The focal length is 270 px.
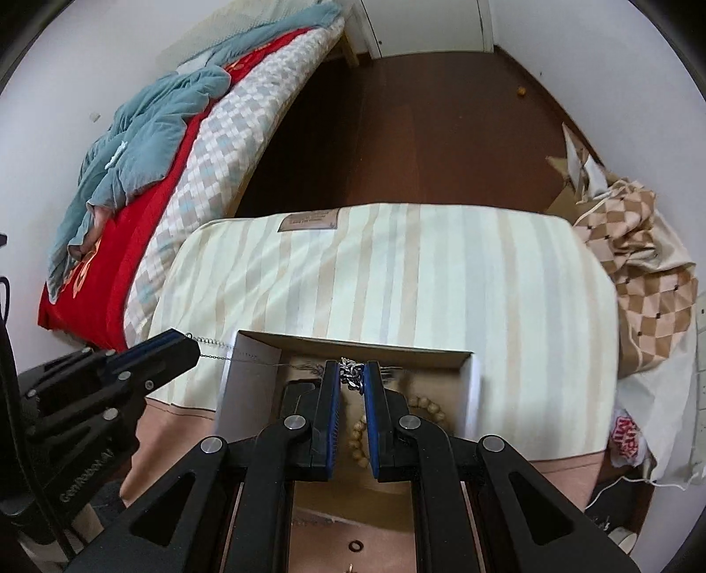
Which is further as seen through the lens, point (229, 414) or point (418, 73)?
point (418, 73)

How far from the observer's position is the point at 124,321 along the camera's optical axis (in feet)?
1.079

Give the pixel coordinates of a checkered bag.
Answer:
(639,263)

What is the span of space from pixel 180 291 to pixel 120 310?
13.5 cm

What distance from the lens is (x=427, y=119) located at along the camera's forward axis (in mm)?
974

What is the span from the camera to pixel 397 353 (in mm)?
174

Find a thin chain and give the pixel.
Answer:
(211, 344)

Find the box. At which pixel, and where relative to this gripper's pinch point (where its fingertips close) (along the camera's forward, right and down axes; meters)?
(442, 353), offset (0.027, 0.054, -0.004)

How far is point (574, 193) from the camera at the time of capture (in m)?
0.458

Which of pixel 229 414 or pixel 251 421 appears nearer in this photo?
pixel 229 414

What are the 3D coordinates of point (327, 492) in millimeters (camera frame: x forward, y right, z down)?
(174, -18, 152)

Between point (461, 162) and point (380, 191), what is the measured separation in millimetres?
324

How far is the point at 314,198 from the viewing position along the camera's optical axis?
961 millimetres

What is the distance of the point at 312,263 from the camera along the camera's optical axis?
0.926 ft

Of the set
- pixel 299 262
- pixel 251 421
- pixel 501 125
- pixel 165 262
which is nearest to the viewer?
pixel 251 421

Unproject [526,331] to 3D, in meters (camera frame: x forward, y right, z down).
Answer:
(0.198, 0.150, 0.027)

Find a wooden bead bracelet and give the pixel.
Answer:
(357, 440)

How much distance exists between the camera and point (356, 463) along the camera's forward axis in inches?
7.93

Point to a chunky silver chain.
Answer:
(351, 373)

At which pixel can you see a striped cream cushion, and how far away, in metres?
[396,273], 0.256 metres

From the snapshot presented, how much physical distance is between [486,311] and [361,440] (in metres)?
0.153

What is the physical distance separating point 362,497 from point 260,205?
109.4 cm

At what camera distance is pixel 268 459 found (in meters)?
0.063
